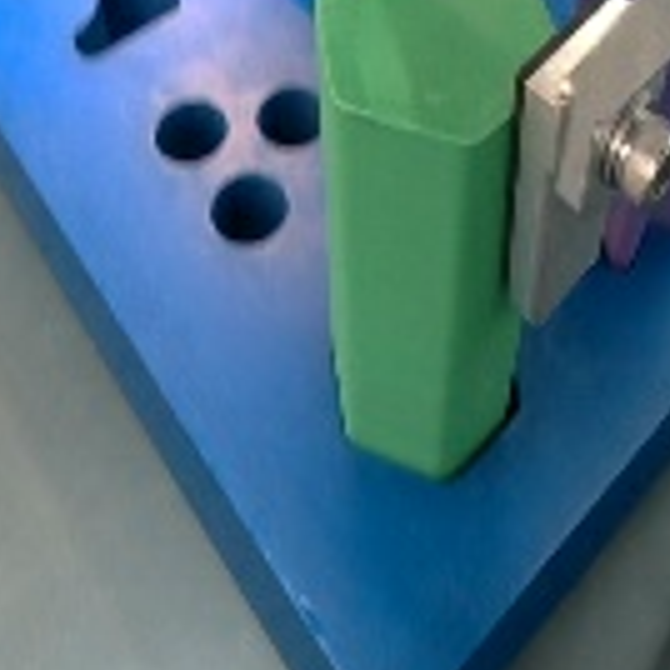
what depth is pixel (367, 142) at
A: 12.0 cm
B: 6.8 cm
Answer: A
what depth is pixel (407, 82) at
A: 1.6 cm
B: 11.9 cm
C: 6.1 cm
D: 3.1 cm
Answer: B
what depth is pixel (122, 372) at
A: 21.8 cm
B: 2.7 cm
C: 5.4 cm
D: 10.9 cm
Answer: A
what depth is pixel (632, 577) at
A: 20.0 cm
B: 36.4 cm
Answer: A
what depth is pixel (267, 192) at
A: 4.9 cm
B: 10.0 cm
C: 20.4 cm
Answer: C
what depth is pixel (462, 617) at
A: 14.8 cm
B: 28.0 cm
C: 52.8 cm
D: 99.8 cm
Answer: A
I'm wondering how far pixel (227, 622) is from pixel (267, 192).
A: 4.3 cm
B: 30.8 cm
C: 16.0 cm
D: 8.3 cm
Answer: D
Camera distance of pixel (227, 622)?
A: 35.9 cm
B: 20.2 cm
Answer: B
